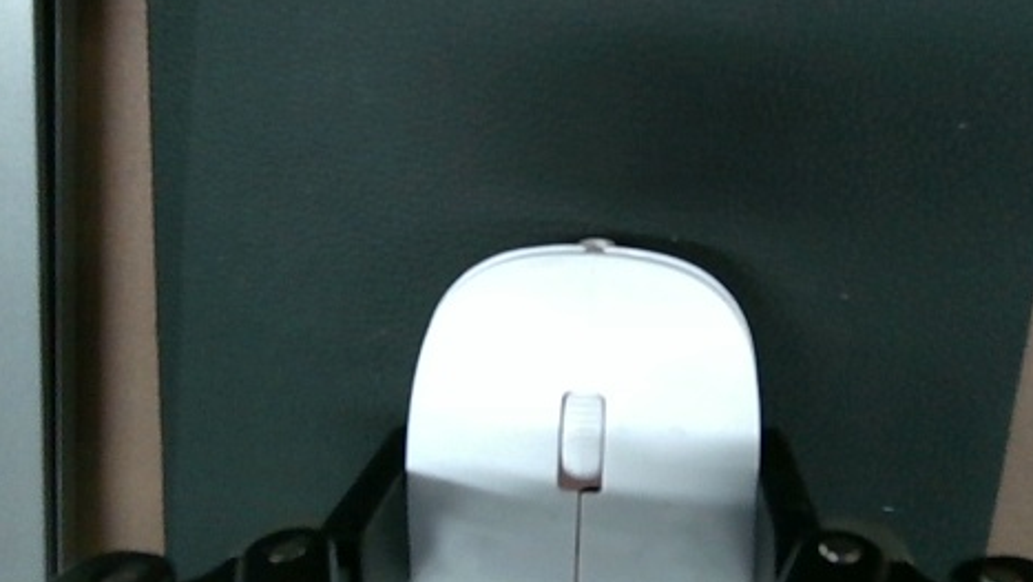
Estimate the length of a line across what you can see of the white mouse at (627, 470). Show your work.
Actual size ≈ 5.5 cm
Edge pixels: (408, 470), (757, 470)
Size in pixels = 757 - 408 = 349 px
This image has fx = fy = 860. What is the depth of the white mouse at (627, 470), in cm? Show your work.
Distance from the camera = focal length × actual size / size in pixels = 860 × 5.5 / 349 = 13.6 cm
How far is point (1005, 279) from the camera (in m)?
0.153
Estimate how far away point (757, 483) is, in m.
0.134
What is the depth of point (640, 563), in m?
0.133
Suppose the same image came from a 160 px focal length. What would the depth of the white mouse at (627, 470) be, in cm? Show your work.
Distance from the camera = focal length × actual size / size in pixels = 160 × 5.5 / 349 = 2.5 cm
